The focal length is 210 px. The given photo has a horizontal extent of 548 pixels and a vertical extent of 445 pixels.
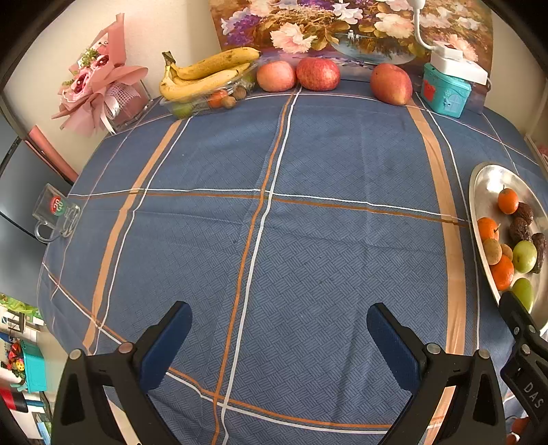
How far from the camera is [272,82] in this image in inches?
11.66

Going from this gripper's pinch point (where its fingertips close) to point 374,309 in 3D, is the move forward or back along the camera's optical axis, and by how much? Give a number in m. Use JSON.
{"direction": "back", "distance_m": 0.037}

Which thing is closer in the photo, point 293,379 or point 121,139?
point 293,379

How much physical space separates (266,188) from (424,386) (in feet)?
0.721

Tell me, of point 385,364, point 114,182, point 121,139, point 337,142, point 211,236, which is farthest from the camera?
point 121,139

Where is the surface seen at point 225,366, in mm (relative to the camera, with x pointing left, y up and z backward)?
(46, -112, -158)

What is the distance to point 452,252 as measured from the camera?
0.159 metres

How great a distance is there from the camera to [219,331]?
173 mm

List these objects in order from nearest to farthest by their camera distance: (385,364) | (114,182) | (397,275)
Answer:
1. (385,364)
2. (397,275)
3. (114,182)

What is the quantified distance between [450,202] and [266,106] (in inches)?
12.05

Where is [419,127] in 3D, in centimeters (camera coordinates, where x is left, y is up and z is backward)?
(-21.0, 16.5, -22.4)

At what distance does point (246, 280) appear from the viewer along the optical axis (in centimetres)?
18.9

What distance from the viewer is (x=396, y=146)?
0.218 meters

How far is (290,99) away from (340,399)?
40.5 cm

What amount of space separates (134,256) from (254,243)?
6.47 inches

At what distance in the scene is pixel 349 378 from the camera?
138 mm

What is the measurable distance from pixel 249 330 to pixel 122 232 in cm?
23.6

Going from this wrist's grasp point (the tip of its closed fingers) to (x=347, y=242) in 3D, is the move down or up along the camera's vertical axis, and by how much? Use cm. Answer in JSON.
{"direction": "up", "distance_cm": 3.2}

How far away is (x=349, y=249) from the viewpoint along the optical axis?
0.602 feet

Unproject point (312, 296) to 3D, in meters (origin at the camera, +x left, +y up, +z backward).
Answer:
(-0.030, -0.048, -0.173)

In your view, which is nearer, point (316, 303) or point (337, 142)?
point (316, 303)

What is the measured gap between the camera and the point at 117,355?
0.055 m

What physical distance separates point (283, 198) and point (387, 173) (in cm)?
12.5

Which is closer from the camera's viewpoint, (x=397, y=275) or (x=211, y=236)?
(x=397, y=275)

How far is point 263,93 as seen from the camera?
12.72 inches

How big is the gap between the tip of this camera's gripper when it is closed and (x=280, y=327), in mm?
53

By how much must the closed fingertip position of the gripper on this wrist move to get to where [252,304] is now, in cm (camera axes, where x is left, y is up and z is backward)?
(2.1, -2.2, -4.8)
